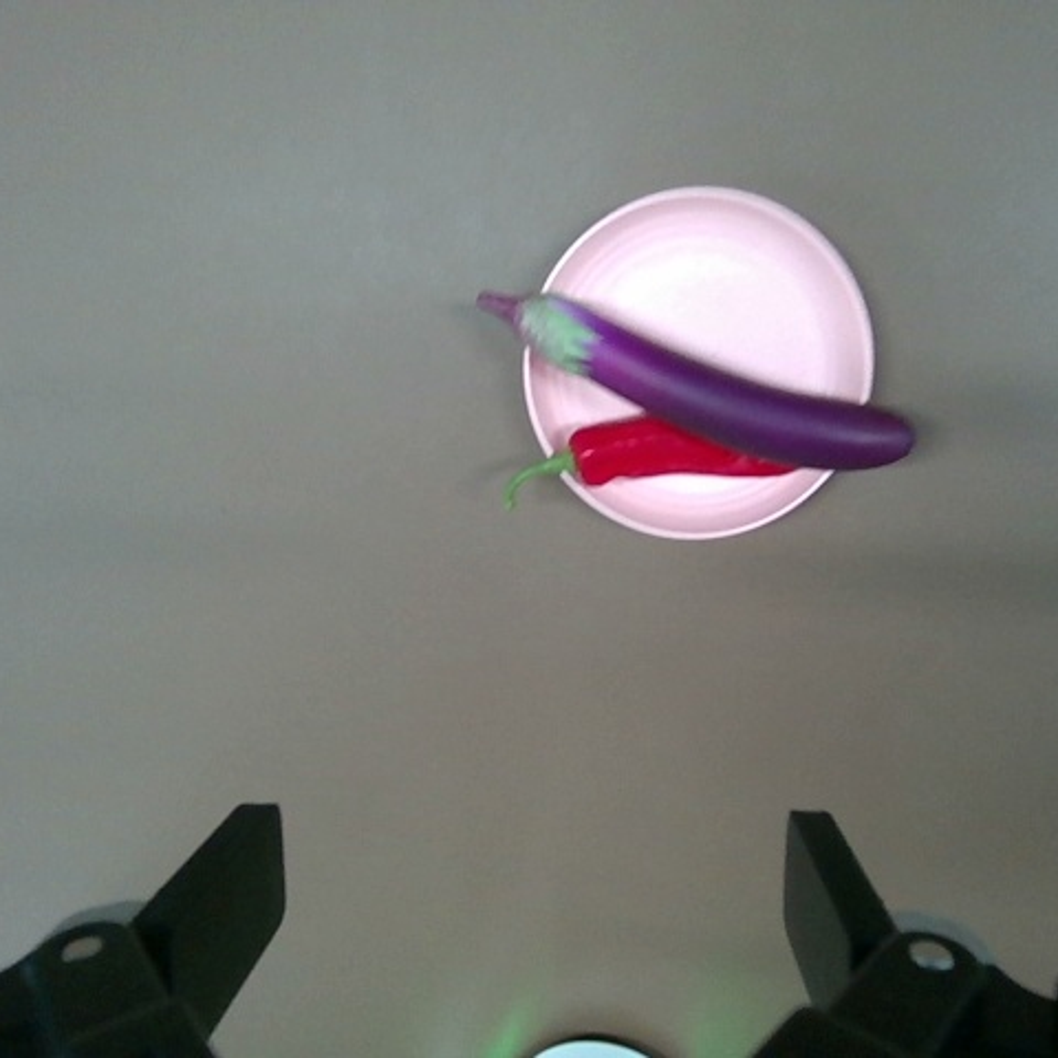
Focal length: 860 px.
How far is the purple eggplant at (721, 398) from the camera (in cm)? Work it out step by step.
Actual size ≈ 22.2 cm
Endpoints: (511, 324), (896, 460)
Size in pixels = sqrt((896 - 511)^2 + (460 - 324)^2) = 408 px
Depth = focal length * actual size / size in pixels = 860 * 22.2 / 408 = 46.8 cm
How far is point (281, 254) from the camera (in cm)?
53.4
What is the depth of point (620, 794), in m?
0.604
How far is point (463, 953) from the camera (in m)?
0.661
